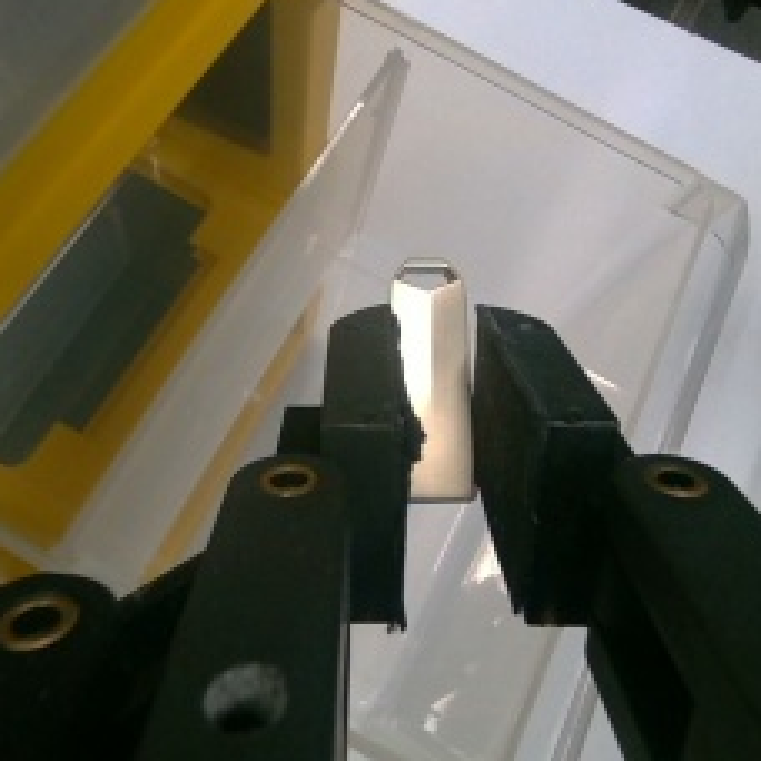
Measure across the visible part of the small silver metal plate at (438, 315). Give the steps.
Physical span ~ 3.4 cm
Opposite edges: (432, 262), (432, 502)
Span in the image = 502 - 262 = 240 px
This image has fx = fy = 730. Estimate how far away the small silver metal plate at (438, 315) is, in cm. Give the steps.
Distance = focal length * physical span / span in the image = 730 * 3.4 / 240 = 10.3 cm
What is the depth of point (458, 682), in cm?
28.5
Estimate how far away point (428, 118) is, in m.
0.163
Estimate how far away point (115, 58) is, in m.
0.116
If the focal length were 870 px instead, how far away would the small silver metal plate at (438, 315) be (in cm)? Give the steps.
Distance = focal length * physical span / span in the image = 870 * 3.4 / 240 = 12.3 cm
